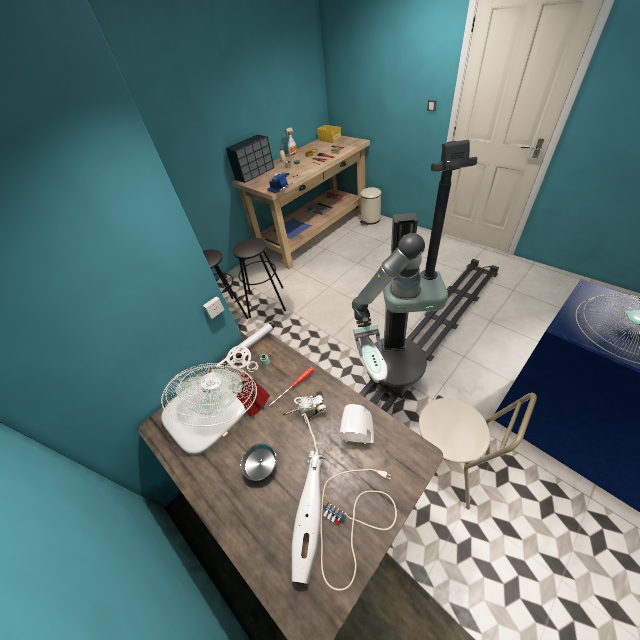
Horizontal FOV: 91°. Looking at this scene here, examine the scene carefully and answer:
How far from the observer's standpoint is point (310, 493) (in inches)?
47.59

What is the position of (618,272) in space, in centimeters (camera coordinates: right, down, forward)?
(258.5, -41.1, 272.2)

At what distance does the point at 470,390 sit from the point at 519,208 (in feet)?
6.113

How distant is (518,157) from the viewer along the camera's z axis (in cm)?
270.9

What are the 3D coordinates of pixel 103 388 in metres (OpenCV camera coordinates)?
(-0.911, 0.288, 1.323)

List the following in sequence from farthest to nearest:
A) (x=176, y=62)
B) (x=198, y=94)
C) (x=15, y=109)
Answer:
(x=198, y=94)
(x=176, y=62)
(x=15, y=109)

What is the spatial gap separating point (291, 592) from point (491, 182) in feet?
11.138

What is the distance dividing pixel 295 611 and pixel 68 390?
1137 mm

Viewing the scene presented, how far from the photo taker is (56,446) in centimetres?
127.9

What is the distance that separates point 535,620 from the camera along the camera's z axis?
1.458 m

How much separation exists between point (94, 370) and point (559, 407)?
2.223 meters

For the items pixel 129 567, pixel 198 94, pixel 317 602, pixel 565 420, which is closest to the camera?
pixel 317 602

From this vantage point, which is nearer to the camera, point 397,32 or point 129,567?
point 129,567

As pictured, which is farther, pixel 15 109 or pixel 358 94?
pixel 358 94

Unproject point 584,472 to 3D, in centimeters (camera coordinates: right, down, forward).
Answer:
(151.5, 87.4, 180.0)

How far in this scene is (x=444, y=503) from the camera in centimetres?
181.6

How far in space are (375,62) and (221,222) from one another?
2.149 meters

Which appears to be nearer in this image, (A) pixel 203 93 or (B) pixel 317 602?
(B) pixel 317 602

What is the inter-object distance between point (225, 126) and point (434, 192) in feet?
7.244

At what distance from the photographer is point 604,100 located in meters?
2.174

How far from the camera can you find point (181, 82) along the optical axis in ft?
8.125

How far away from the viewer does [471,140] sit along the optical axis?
287.2cm

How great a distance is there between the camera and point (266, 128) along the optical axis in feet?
10.482
